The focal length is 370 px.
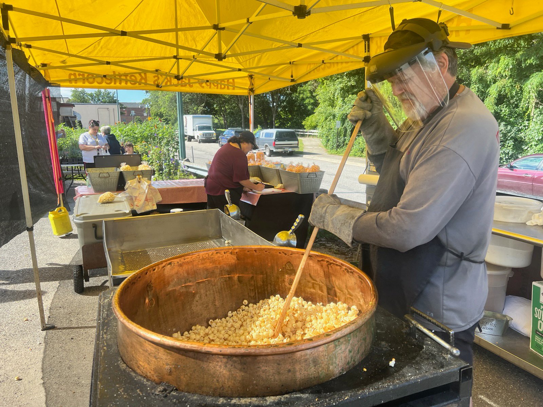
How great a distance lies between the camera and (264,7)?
3.77m

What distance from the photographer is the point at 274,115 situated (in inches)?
690

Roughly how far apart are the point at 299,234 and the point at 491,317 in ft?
9.84

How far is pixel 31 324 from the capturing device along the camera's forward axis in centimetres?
354

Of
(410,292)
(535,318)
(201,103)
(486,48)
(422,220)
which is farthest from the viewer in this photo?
(201,103)

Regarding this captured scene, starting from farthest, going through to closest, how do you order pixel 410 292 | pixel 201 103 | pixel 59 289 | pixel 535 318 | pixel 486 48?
1. pixel 201 103
2. pixel 486 48
3. pixel 59 289
4. pixel 535 318
5. pixel 410 292

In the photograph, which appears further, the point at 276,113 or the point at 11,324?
the point at 276,113

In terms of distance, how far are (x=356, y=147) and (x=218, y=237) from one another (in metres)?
8.05

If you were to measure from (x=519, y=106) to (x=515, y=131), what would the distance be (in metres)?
0.35

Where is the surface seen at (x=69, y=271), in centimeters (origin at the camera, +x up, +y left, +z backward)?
(-90, 267, -490)

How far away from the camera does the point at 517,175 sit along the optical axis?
4.96 m

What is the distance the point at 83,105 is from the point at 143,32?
774 inches

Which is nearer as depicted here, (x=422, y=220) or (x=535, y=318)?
(x=422, y=220)

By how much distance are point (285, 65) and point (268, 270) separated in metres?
5.28

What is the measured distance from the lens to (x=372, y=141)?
168cm

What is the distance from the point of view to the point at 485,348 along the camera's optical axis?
121 inches

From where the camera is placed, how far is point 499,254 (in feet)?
9.36

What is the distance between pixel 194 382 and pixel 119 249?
194 cm

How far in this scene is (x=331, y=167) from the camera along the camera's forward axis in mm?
10922

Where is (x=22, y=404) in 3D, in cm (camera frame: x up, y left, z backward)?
(-134, 166, -247)

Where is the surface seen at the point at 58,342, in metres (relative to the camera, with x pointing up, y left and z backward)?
(-1.21, 1.86, -3.23)

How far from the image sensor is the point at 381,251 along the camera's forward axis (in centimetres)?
141

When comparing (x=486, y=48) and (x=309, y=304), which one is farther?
(x=486, y=48)
